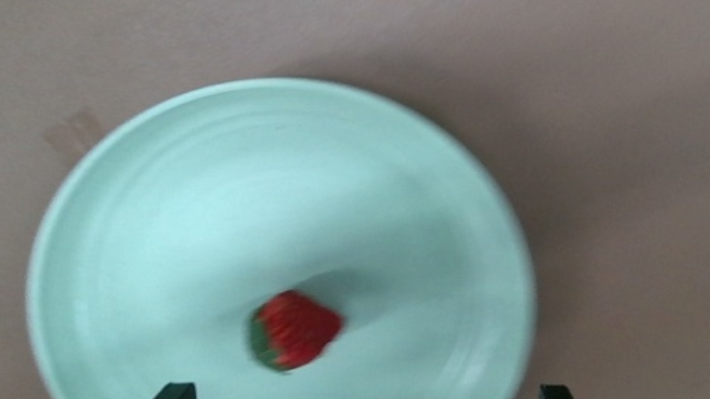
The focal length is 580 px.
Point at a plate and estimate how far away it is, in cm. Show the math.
Pixel: (147, 203)
Opposite edges: (25, 303), (533, 303)
Span in the image = 533 - 25 = 508 px
True span: about 19.8 cm
Depth = focal length * true span / span in the image = 580 * 19.8 / 508 = 22.6 cm
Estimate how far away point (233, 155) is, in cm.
23.1
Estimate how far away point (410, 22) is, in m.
0.232
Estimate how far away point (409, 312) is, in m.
0.255
